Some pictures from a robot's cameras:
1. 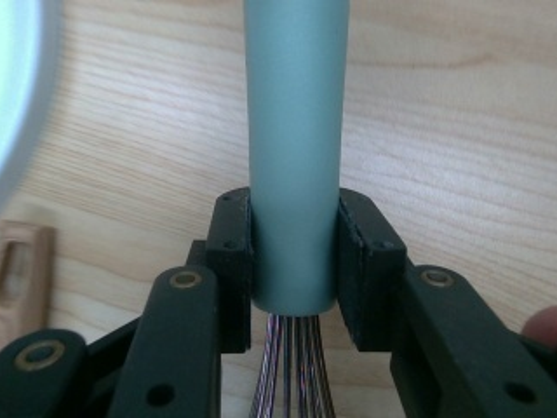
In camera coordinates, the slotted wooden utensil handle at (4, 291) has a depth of 12.9 cm.
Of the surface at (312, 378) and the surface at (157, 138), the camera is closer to the surface at (312, 378).
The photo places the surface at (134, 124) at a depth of 14.2 cm.
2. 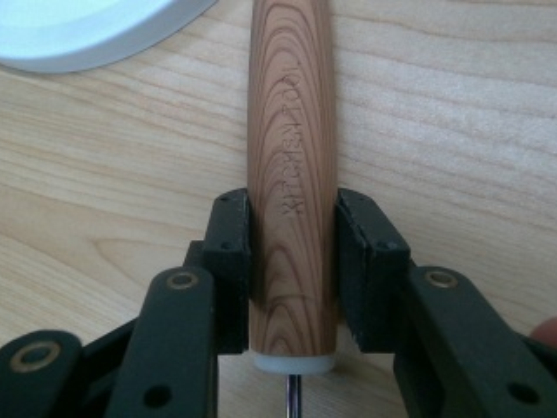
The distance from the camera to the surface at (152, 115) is 12.9 cm.
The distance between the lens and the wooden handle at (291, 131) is 8.7 cm.
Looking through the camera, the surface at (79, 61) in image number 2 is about 13.0 cm away.
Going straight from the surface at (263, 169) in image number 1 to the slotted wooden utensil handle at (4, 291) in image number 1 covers 10.8 cm.
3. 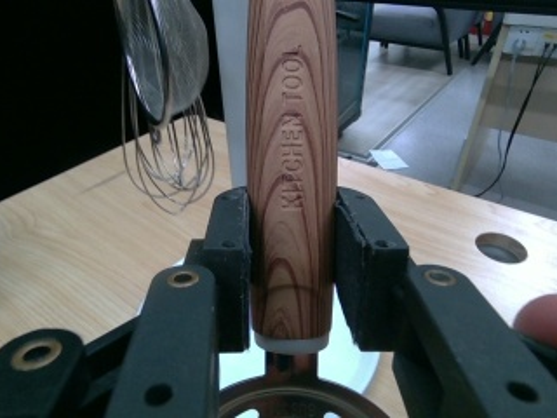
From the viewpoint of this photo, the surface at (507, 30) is 120.8 cm away.
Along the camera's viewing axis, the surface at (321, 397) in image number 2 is 11.3 cm out.
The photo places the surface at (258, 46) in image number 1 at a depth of 8.1 cm.
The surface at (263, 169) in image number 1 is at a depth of 8.7 cm.
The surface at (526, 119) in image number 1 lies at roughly 13.6 cm from the camera.
